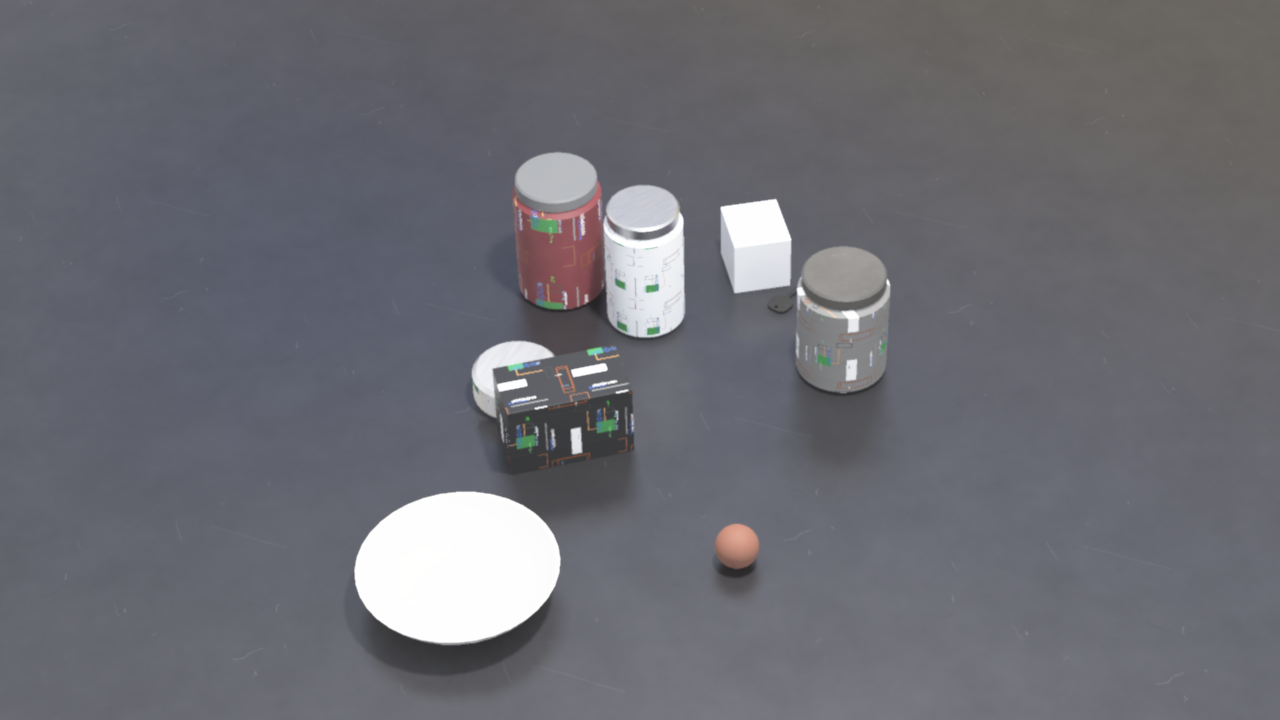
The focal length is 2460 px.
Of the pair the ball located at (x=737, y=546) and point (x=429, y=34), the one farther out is point (x=429, y=34).
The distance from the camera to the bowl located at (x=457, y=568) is two hundred twenty-two centimetres.
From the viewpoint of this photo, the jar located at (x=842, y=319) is two hundred thirty-two centimetres away.
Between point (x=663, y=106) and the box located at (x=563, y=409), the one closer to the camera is the box located at (x=563, y=409).
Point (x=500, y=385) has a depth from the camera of two hundred twenty-nine centimetres.
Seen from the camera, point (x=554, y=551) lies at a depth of two hundred nineteen centimetres.
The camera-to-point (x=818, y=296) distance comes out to two hundred thirty-two centimetres.
